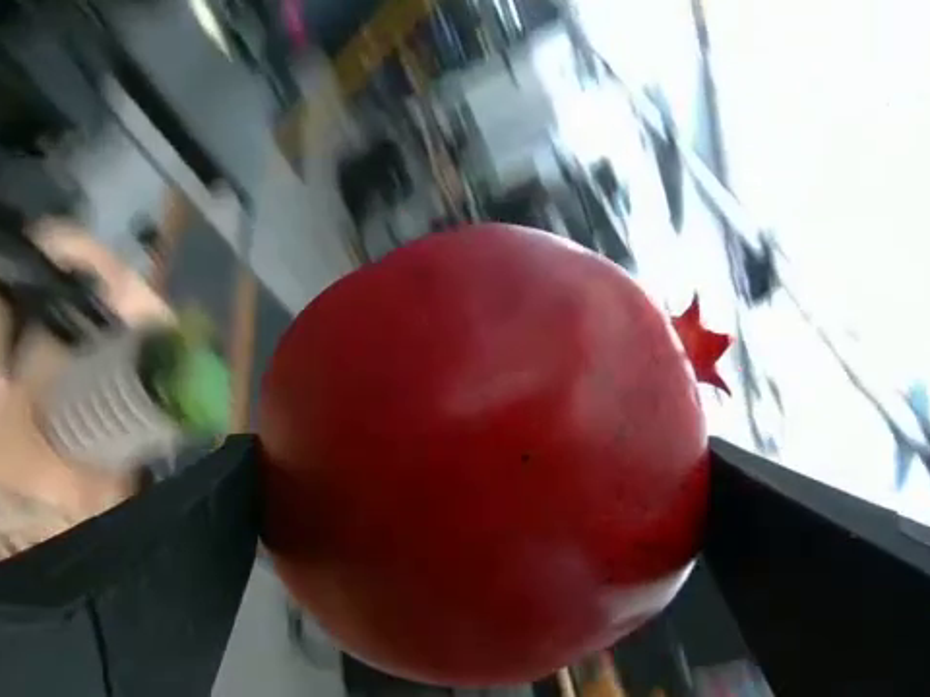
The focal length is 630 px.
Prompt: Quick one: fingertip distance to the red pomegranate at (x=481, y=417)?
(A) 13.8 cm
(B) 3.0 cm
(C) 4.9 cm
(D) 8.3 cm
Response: (B) 3.0 cm

